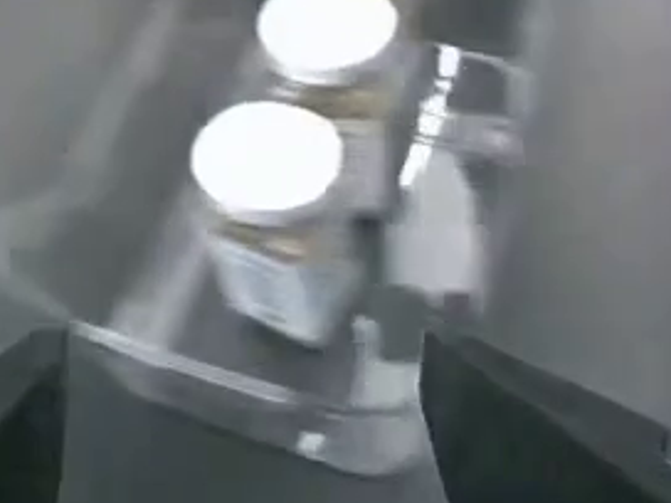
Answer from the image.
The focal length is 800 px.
- In this image, is point (642, 496) over 3 cm away from the camera?
A) Yes B) No
- A) Yes
- Tell me how far it is between point (566, 496) and point (415, 178).
A) 54.8 cm B) 32.5 cm C) 11.5 cm D) 19.3 cm
- B) 32.5 cm
- Compare the depth of point (82, 501) and point (238, 186); which is closer to the camera?
A) point (238, 186) B) point (82, 501)
- A) point (238, 186)
- Kindly provide the distance between point (376, 363) and point (238, 186).
A) 20.7 cm B) 7.0 cm C) 12.0 cm D) 35.4 cm
- C) 12.0 cm
